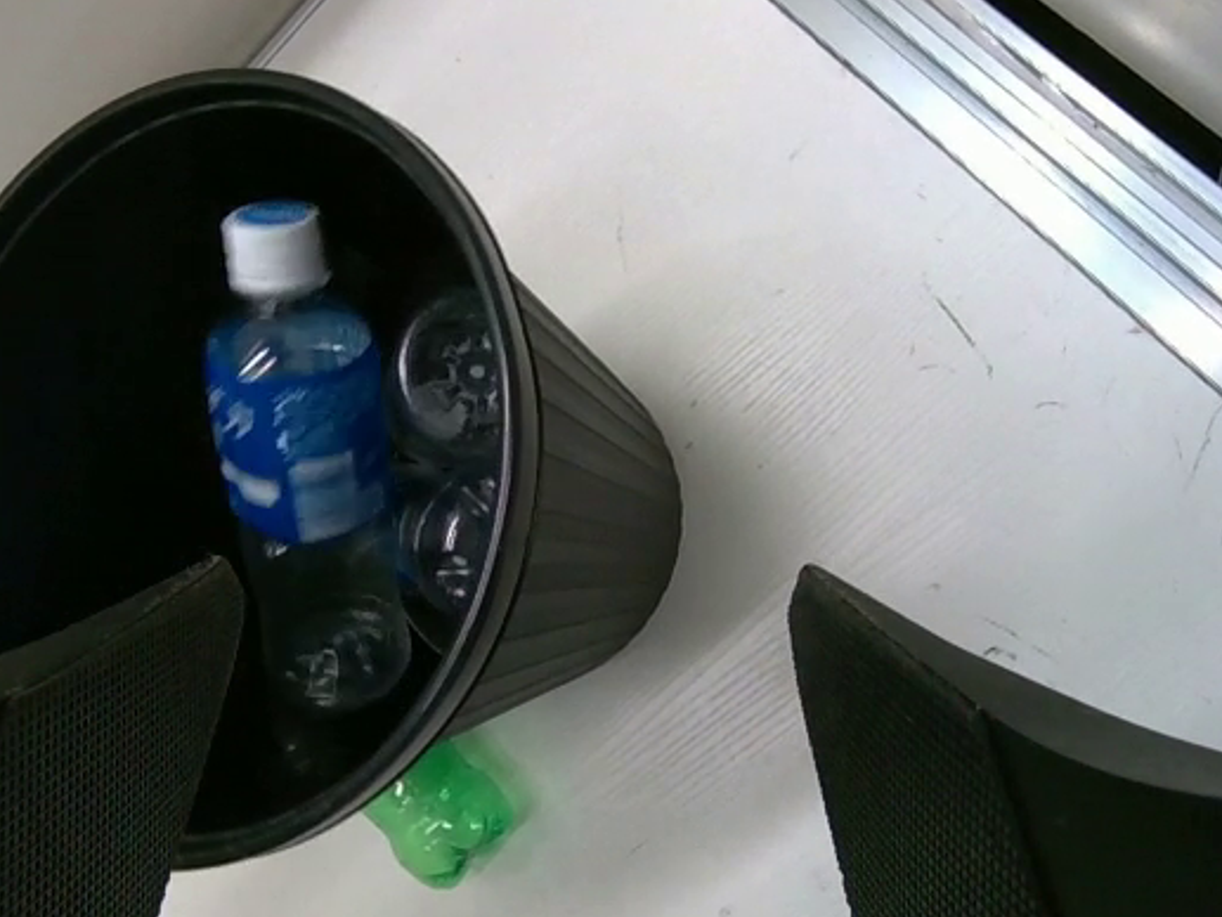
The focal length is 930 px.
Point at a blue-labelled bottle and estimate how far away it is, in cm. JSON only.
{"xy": [291, 365], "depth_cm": 31.6}
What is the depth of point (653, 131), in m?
0.51
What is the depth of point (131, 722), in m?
0.11
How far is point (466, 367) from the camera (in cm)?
33.6
